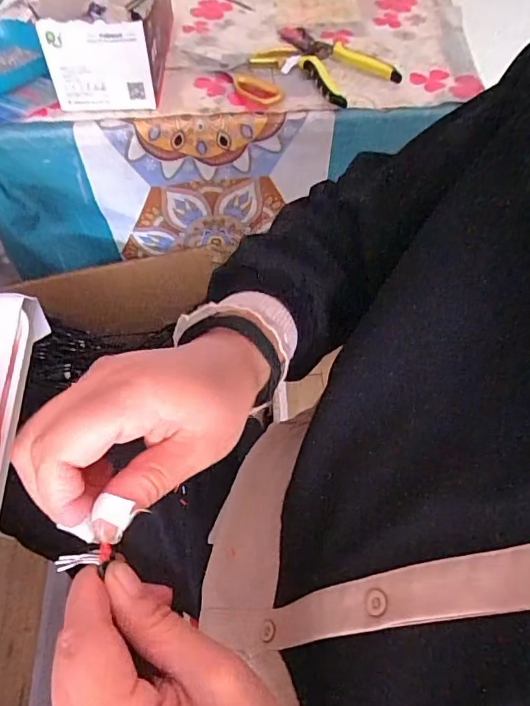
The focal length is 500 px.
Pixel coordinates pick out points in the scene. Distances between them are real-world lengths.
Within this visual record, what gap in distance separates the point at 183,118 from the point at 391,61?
0.979 ft

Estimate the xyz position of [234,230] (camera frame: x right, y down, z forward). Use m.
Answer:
(-0.055, -0.172, 0.790)

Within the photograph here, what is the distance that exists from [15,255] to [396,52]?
0.628 meters

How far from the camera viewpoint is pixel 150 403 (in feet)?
0.650

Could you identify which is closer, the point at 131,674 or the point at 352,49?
the point at 131,674

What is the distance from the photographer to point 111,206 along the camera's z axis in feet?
2.369

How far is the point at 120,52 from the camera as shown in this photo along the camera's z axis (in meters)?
0.604

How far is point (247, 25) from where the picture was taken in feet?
2.565

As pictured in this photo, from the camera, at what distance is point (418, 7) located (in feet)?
2.722

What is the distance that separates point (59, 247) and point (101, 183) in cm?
15.9

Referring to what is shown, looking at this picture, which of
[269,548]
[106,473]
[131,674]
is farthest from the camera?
[269,548]

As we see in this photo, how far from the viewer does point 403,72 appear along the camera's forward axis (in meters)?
0.712

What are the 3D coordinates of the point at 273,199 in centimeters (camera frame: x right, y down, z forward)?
(0.3, -20.6, 75.4)

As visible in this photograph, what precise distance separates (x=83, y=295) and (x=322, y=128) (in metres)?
0.444

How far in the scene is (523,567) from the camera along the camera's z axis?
0.196 meters

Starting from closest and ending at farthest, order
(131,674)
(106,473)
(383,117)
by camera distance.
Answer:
(131,674) < (106,473) < (383,117)

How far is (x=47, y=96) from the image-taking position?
666mm

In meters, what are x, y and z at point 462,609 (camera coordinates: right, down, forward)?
(0.080, 0.110, 0.201)

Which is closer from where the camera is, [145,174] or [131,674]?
[131,674]

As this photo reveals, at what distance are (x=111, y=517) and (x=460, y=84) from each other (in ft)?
2.322

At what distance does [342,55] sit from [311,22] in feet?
0.378

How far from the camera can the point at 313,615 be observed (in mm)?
250

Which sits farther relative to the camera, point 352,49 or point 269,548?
point 352,49
